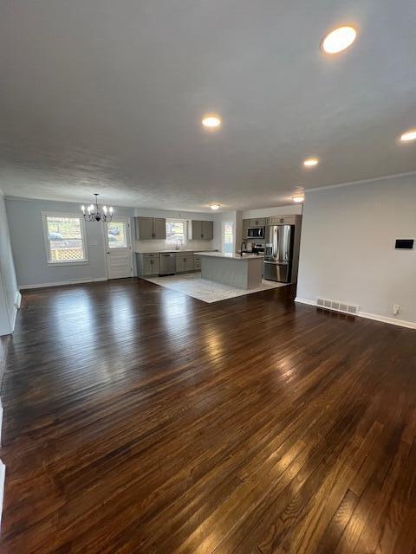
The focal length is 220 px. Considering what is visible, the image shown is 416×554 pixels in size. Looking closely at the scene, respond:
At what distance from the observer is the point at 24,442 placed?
5.57 feet

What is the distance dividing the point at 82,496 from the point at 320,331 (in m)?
3.48

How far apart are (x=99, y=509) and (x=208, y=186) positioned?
454 centimetres

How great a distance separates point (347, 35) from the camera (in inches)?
43.7

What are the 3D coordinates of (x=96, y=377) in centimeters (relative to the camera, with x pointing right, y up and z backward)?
(-123, -112, -247)

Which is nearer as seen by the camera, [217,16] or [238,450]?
[217,16]

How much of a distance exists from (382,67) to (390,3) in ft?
1.51

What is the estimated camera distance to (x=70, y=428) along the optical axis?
183cm

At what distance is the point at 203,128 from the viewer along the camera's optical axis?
2082 mm

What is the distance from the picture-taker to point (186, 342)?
3.28 meters

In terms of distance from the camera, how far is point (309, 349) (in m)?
3.06

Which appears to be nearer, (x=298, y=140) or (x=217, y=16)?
(x=217, y=16)

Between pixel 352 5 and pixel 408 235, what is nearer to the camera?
pixel 352 5

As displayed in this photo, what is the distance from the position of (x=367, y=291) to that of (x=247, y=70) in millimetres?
4249

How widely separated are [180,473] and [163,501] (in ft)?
0.60

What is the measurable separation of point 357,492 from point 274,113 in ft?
8.92

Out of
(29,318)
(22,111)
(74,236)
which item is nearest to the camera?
(22,111)

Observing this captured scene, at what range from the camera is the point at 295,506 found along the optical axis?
50.3 inches

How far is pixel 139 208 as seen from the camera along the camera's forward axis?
7.79 m

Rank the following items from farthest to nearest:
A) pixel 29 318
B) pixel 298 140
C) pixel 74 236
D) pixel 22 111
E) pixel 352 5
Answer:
pixel 74 236
pixel 29 318
pixel 298 140
pixel 22 111
pixel 352 5

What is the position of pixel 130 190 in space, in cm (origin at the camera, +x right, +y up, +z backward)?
(-169, 188, -486)

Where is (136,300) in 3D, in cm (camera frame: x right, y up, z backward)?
(-171, -57, -533)

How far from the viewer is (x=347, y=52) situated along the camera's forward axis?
1.22m
